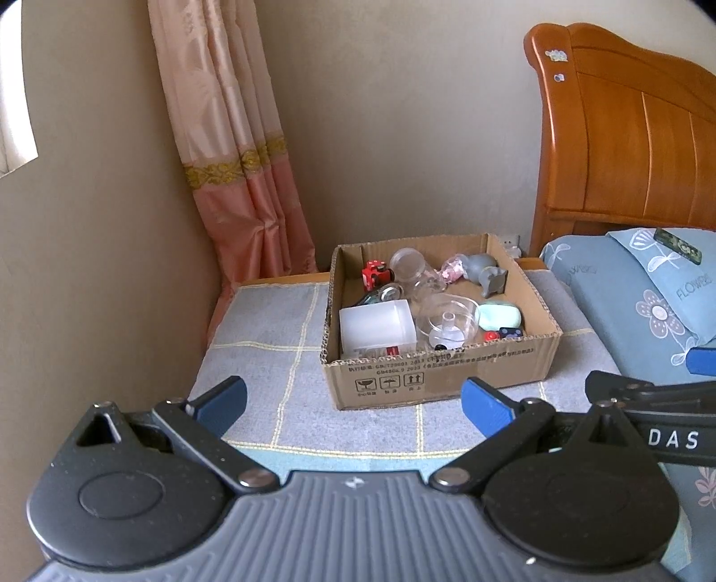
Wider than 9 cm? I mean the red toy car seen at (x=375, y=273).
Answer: Nope.
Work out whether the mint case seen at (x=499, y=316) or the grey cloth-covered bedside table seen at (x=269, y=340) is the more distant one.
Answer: The grey cloth-covered bedside table.
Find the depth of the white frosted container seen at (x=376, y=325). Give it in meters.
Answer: About 0.377 m.
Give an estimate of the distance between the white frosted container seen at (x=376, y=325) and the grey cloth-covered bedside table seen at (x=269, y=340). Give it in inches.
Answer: About 6.5 in.
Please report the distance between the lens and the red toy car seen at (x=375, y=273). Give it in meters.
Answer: About 0.454 m.
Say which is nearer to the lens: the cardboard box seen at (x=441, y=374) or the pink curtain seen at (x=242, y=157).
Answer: The cardboard box.
